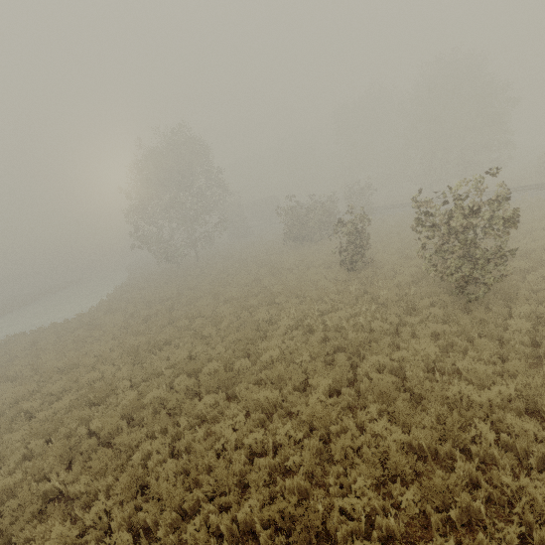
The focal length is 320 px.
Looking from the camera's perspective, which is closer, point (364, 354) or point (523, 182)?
point (364, 354)

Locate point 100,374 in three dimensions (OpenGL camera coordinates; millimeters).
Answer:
(-6682, -3989, -11875)

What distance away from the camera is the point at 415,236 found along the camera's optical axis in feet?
67.0

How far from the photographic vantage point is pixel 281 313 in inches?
546

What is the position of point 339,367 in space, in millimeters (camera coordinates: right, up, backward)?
(1834, -2669, -8779)

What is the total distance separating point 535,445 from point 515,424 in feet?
1.19

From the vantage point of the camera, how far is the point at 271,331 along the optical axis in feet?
41.0

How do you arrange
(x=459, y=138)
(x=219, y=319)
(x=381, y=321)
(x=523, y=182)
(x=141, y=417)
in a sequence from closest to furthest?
1. (x=141, y=417)
2. (x=381, y=321)
3. (x=219, y=319)
4. (x=523, y=182)
5. (x=459, y=138)

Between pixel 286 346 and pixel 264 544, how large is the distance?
6473 mm

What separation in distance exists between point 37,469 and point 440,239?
44.2 feet

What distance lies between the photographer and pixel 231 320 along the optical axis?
14762mm

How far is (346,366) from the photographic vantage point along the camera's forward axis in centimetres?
883

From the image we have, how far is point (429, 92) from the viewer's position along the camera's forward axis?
114 ft

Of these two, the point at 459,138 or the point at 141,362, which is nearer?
the point at 141,362

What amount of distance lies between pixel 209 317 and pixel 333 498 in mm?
12188

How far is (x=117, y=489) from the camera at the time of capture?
19.6 ft

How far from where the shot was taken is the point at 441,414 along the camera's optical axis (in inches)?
236

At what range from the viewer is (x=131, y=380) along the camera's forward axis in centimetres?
1157

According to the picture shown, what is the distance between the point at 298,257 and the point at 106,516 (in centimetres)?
1971

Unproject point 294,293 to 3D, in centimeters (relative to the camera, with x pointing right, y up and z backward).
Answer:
(107, -109, -1601)

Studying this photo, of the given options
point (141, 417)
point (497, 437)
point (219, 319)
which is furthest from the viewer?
point (219, 319)

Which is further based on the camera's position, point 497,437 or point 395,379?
point 395,379
